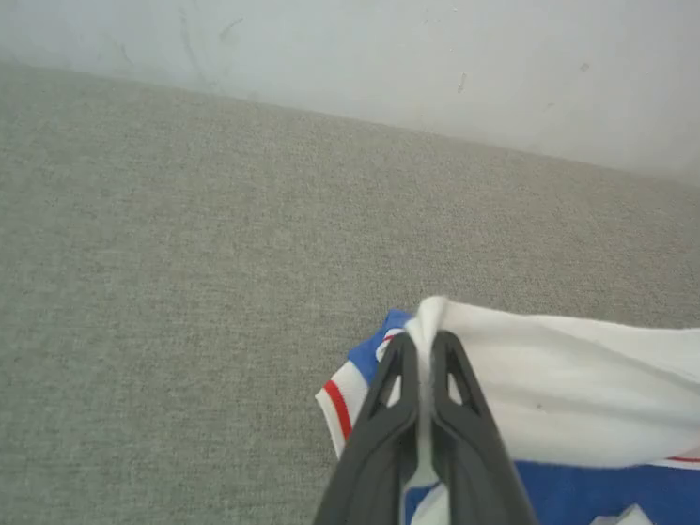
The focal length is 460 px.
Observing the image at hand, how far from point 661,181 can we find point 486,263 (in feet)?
0.84

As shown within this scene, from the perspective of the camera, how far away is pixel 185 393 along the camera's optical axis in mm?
192

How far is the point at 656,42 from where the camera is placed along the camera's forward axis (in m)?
0.44

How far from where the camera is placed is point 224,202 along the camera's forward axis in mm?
274

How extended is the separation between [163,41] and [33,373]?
0.38 metres

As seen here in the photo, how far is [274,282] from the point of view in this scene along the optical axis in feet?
0.77

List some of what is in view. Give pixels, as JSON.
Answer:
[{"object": "white sleeve", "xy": [593, 375]}]

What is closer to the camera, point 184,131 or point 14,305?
point 14,305

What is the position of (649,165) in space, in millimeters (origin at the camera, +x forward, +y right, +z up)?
(554, 390, 129)

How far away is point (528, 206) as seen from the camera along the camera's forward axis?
32.7 cm

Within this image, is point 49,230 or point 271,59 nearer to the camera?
point 49,230

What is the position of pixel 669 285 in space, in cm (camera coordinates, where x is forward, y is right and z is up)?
(28.2, 21.5, -1.6)

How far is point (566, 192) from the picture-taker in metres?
0.35

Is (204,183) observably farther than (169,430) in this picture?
Yes

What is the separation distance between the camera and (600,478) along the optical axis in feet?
0.57

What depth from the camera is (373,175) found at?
0.32 metres

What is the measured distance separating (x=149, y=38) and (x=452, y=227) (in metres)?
0.36

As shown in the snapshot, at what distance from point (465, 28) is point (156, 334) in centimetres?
39.8
